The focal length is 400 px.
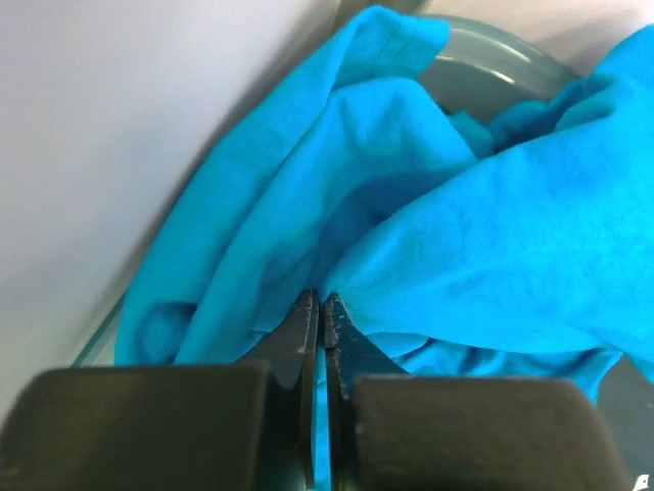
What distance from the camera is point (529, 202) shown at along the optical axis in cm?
13.5

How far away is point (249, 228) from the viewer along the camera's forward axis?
0.13 m

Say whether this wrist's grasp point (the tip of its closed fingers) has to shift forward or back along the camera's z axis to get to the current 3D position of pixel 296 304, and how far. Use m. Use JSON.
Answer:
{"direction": "back", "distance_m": 0.028}

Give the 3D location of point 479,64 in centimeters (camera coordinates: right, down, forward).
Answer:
(6.6, -8.0, 17.2)

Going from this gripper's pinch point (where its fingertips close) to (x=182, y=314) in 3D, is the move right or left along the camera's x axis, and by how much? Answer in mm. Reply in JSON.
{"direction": "left", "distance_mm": 48}

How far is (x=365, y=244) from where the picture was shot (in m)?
0.14

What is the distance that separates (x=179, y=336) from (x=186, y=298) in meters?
0.02

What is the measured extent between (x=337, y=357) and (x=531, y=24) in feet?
0.54

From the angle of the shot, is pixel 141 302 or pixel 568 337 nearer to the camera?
pixel 141 302

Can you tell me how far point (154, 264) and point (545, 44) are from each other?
0.590ft

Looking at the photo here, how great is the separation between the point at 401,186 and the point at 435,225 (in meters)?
0.03

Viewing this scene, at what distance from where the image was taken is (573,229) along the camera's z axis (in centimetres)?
13.8

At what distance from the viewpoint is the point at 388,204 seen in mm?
157

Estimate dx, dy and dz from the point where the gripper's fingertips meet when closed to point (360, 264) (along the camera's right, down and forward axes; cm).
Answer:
(1.3, -1.4, -1.3)

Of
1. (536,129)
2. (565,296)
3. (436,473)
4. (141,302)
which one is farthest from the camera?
(536,129)

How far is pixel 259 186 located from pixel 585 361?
18.1 cm

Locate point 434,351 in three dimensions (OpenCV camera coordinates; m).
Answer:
(0.050, 0.048, 0.188)

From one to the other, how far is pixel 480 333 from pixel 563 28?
0.419 feet

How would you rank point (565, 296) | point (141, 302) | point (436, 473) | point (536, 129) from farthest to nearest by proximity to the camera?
point (536, 129), point (565, 296), point (141, 302), point (436, 473)

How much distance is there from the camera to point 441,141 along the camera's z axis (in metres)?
0.15

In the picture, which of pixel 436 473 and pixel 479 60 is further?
pixel 479 60

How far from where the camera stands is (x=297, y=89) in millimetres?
131

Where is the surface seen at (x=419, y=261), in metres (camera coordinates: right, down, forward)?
(0.031, 0.004, 0.137)

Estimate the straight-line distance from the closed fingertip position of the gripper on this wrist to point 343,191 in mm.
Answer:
42

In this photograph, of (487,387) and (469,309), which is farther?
(469,309)

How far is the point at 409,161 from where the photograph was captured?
150 millimetres

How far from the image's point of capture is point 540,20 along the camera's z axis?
6.33 inches
